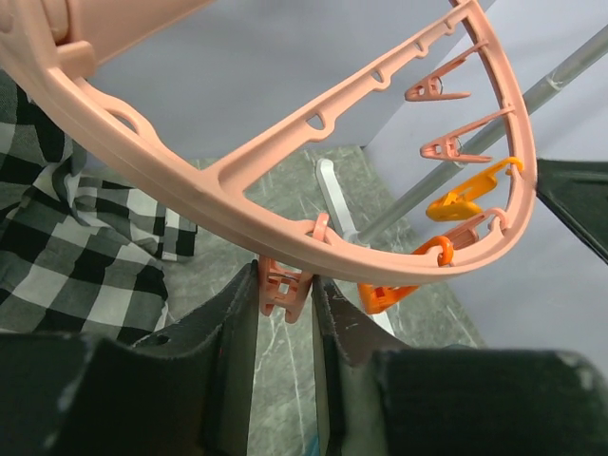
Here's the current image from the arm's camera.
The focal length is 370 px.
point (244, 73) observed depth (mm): 506
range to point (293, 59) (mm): 527
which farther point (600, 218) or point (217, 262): point (217, 262)
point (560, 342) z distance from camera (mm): 636
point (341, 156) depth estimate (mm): 795
